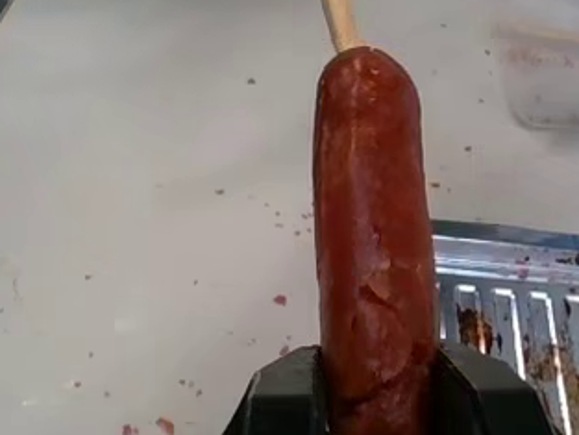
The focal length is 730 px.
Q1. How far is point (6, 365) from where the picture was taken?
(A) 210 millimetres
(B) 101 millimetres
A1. A

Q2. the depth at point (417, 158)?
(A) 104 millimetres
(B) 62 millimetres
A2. A

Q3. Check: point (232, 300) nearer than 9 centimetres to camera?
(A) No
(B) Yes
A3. A

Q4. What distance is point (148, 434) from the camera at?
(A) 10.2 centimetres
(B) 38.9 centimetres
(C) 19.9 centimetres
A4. C

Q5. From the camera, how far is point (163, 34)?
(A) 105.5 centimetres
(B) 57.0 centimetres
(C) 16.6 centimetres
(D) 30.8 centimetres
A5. D

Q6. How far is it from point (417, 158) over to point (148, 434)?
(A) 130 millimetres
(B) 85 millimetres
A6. A

